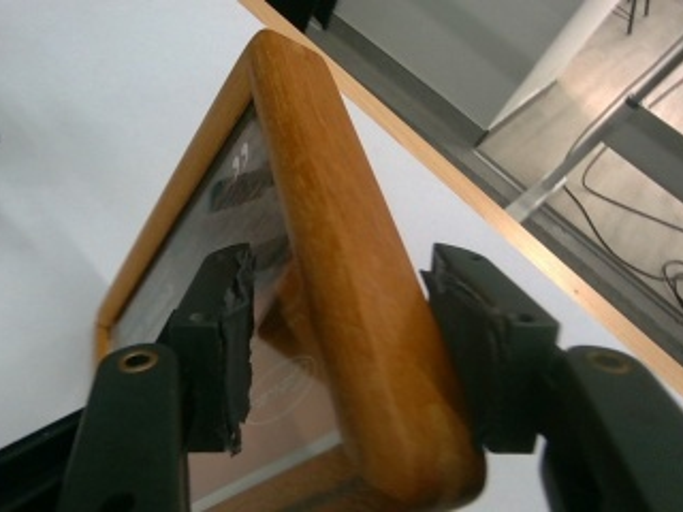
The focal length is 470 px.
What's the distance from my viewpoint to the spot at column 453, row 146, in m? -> 1.72
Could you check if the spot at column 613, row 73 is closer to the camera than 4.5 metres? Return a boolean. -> True
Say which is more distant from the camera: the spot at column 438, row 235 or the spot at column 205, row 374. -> spot at column 438, row 235
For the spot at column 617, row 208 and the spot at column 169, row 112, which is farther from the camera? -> spot at column 617, row 208
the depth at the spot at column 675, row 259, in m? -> 1.86
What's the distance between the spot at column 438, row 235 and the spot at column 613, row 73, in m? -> 3.01
